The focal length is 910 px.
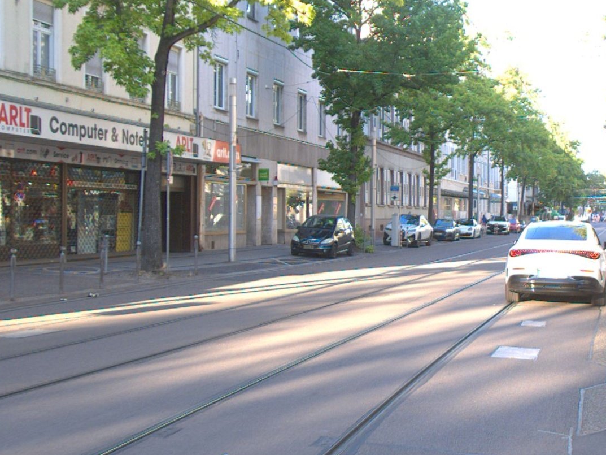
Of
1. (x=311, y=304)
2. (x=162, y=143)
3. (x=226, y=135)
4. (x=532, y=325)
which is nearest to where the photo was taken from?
(x=532, y=325)

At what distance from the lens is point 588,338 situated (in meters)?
11.6

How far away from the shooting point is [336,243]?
118 ft

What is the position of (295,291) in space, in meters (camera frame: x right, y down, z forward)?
(-0.14, 1.28, 19.21)

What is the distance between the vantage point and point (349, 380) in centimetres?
851

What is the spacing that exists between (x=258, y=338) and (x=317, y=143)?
38.1 metres

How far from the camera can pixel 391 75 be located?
1498 inches

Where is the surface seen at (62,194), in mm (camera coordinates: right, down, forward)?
(-7015, -931, 27536)

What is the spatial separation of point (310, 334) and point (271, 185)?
103 ft

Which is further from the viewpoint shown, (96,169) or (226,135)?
(226,135)

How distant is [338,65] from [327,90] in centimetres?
291

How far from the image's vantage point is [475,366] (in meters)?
9.36

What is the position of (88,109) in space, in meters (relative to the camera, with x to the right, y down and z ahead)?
(-6.53, -3.46, 28.72)

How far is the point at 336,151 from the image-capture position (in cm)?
4265

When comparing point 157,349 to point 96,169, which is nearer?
point 157,349

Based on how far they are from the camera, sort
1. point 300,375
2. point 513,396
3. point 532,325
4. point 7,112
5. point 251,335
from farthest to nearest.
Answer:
point 7,112, point 532,325, point 251,335, point 300,375, point 513,396

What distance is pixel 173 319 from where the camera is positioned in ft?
46.7

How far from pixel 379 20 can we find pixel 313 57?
6631 mm

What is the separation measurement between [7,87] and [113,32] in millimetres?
3838

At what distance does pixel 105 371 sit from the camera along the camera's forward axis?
925 centimetres

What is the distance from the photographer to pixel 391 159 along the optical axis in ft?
213

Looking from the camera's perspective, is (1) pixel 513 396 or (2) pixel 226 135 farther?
(2) pixel 226 135

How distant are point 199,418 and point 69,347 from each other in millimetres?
4593
